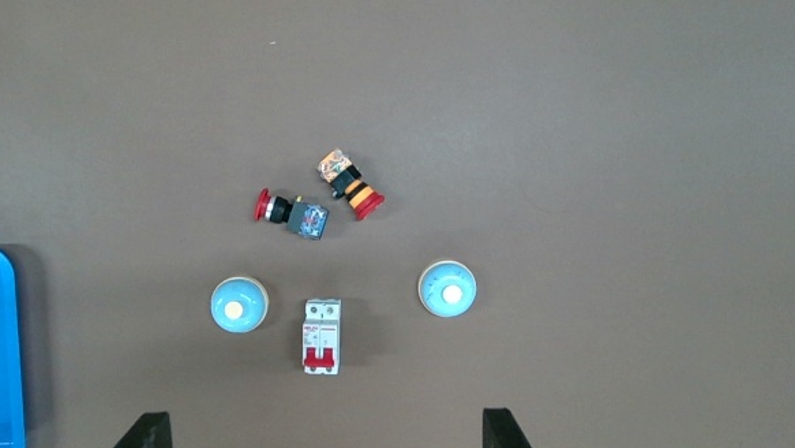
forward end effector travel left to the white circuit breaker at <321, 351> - 0.367 m.
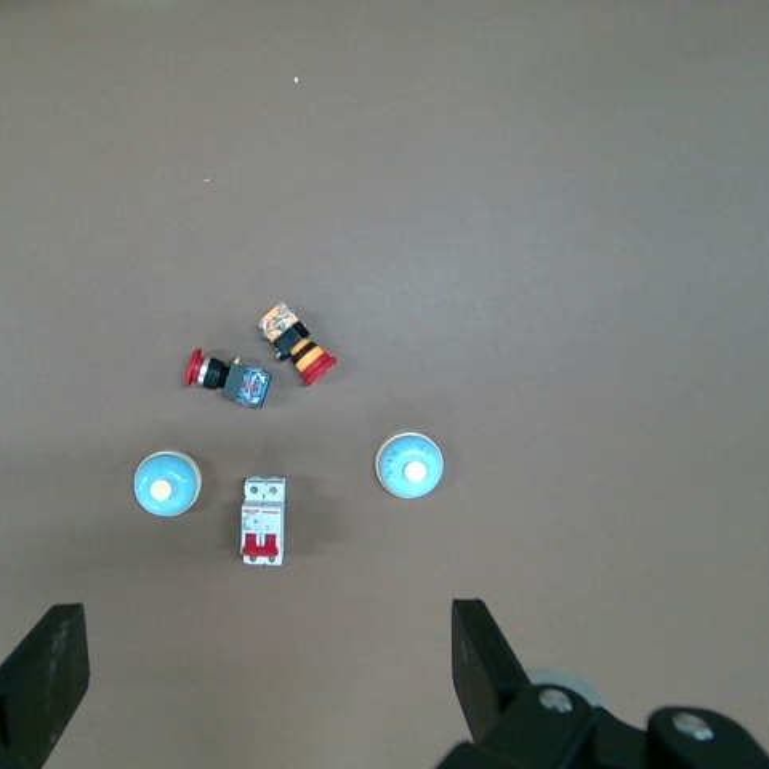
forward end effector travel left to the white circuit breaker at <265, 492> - 0.397 m.
